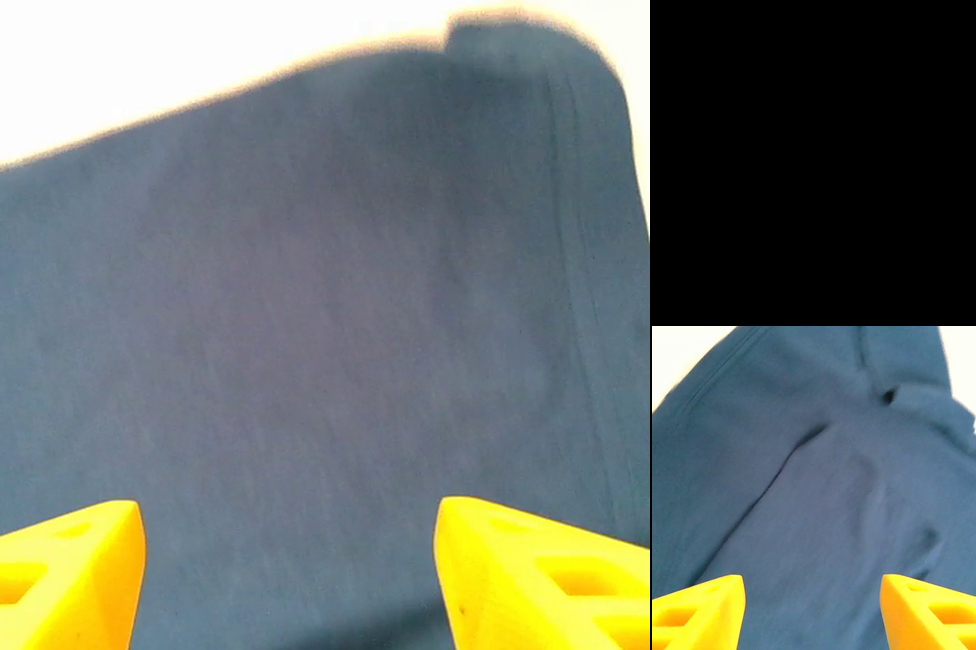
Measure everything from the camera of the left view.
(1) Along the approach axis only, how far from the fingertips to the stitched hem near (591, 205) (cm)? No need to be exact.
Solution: approx. 9 cm
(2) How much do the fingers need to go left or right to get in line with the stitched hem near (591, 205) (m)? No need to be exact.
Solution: right: 0.09 m
